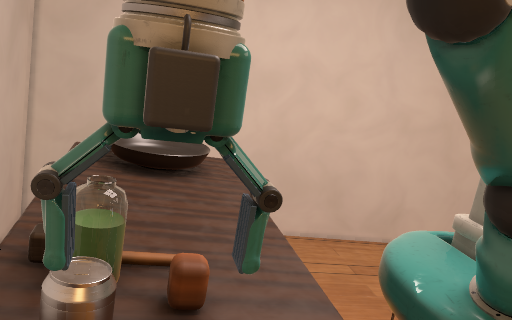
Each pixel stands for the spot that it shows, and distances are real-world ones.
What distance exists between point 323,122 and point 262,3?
34.99 inches

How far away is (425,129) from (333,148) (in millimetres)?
729

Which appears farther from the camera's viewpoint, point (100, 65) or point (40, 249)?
point (100, 65)

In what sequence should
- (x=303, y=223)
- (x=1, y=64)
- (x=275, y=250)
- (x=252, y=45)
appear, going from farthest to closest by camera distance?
(x=303, y=223), (x=252, y=45), (x=1, y=64), (x=275, y=250)

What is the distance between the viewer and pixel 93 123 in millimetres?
2754

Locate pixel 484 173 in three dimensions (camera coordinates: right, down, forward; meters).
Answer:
(0.287, 0.017, 0.561)

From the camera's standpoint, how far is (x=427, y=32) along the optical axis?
417mm

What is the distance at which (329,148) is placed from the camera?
10.370 feet

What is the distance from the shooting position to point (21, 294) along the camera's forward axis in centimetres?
53.7

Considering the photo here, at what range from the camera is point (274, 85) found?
295.8cm

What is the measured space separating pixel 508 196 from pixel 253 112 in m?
2.449

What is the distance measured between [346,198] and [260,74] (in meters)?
1.118

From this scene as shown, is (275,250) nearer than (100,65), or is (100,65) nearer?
(275,250)

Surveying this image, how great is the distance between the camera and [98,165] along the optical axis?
1127 millimetres

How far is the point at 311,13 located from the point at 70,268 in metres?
2.733

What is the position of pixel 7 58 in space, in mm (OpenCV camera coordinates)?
(-1194, -488, 2151)

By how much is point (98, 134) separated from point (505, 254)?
1.890 feet

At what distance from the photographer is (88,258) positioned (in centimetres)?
45.8

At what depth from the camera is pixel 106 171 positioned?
3.572ft

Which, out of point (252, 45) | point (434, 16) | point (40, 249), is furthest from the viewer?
point (252, 45)

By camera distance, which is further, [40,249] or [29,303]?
[40,249]

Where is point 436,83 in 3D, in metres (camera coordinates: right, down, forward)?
(1.303, -0.552, 3.230)

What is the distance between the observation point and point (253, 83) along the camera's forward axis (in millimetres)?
2923
